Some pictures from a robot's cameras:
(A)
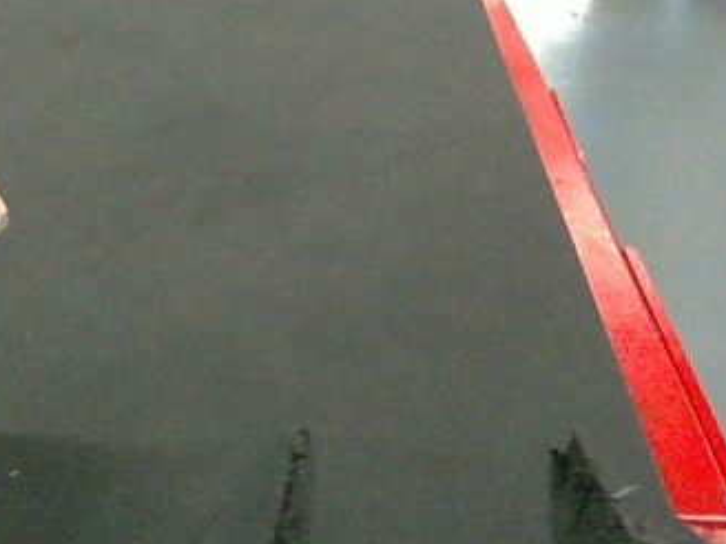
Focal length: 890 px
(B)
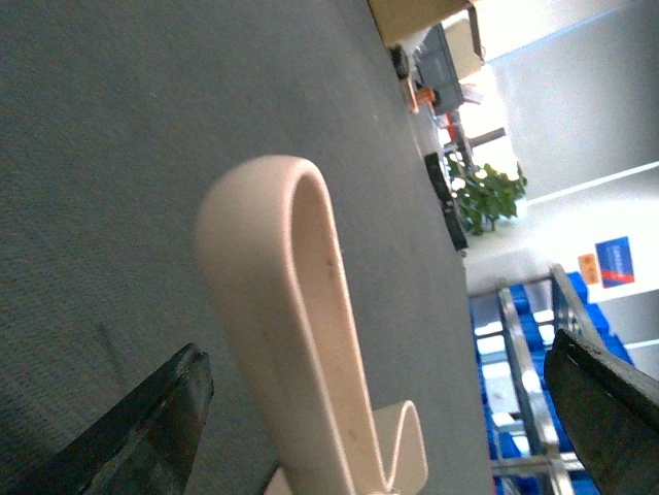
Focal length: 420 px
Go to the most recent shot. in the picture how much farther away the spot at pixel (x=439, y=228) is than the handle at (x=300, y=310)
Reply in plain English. by 108.1 centimetres
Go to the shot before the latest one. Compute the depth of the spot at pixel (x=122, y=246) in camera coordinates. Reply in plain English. I'd estimate 55.7 centimetres.
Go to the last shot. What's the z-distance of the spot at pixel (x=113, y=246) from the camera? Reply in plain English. Roughly 14.6 centimetres from the viewpoint.
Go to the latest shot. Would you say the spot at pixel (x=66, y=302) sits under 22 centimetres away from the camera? Yes.
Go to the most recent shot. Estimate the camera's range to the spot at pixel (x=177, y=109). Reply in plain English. Somewhere near 20.0 centimetres.
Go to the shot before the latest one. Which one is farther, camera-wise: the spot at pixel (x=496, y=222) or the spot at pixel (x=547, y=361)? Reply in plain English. Looks like the spot at pixel (x=496, y=222).
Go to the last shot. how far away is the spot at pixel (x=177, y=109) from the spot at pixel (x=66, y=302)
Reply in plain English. My estimate is 11.4 centimetres.
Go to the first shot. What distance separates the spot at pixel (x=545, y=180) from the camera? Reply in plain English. Estimated at 65.1 centimetres.
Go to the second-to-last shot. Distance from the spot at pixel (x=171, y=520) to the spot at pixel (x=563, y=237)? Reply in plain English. They're about 32.5 centimetres apart.
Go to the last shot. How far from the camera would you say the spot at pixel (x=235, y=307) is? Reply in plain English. The camera is 7.4 centimetres from the spot at pixel (x=235, y=307).
